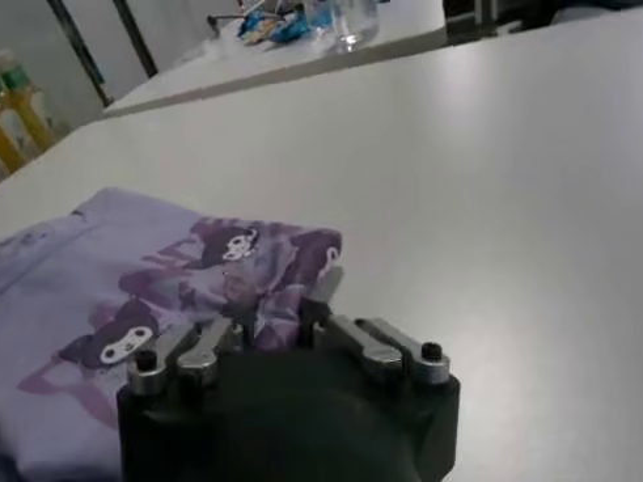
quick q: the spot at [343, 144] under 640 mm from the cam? yes
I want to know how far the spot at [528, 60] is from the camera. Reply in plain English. In camera coordinates, the spot at [528, 60] has a depth of 419 mm.
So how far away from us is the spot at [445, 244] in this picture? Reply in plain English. The range from the camera to the spot at [445, 244] is 246 mm.
